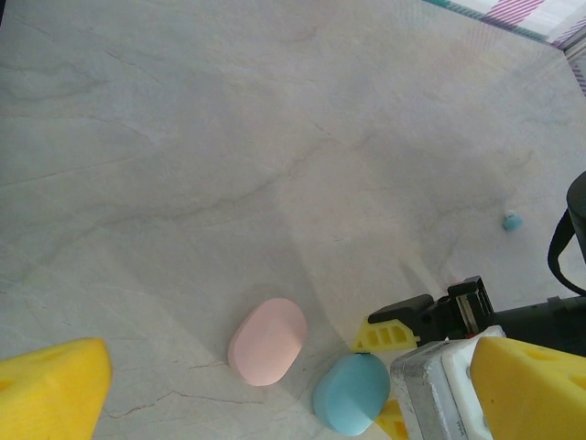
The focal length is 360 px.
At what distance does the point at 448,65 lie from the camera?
0.496 metres

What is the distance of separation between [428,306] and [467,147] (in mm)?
283

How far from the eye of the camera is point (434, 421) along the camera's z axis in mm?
152

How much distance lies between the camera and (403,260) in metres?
0.337

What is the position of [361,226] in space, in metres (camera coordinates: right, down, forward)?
(0.067, 0.005, 0.331)

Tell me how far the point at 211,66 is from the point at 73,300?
0.743 feet

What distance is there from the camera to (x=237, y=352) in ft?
0.735

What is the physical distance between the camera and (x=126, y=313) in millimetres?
228

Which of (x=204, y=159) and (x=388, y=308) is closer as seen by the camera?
(x=388, y=308)

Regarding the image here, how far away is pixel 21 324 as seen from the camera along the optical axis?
0.671ft

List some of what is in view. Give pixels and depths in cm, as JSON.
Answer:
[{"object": "pink case", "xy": [267, 340], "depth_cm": 23.4}, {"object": "tiny light-blue bud", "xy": [512, 221], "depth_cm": 41.1}]

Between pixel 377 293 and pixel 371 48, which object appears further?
pixel 371 48

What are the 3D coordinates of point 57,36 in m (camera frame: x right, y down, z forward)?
(-0.179, -0.144, 0.276)

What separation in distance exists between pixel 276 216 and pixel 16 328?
186 mm

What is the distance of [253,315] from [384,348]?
9.2 cm

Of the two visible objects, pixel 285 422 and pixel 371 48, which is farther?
pixel 371 48

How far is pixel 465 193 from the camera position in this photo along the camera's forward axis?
0.410 m

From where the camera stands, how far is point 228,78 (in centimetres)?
33.0
